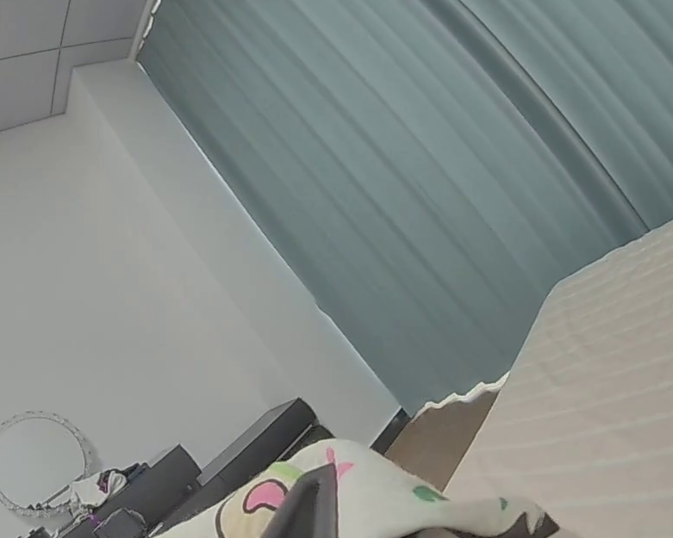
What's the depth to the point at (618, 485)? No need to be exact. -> It's roughly 0.5 meters from the lens.
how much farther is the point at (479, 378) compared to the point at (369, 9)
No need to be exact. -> The point at (479, 378) is farther by 0.5 meters.
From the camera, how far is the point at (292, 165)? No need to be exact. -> It's 2.3 meters away.
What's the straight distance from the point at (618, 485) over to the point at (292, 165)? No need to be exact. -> Roughly 2.0 meters in a straight line.
